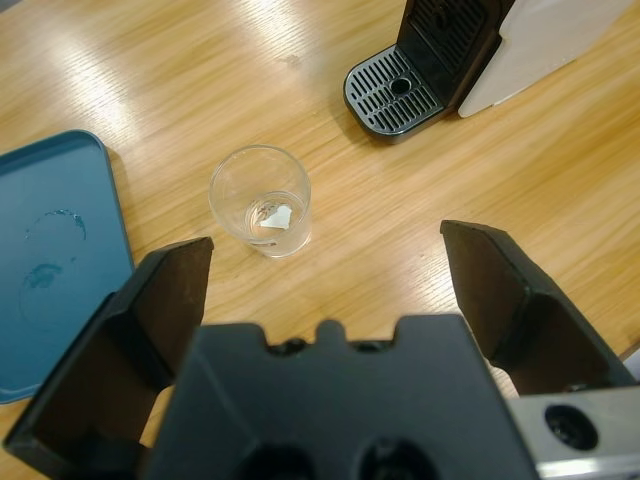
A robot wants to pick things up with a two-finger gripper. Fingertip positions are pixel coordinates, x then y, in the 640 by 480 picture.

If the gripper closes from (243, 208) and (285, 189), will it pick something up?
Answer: No

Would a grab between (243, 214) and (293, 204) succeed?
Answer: No

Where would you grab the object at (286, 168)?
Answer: [[213, 224], [313, 173]]

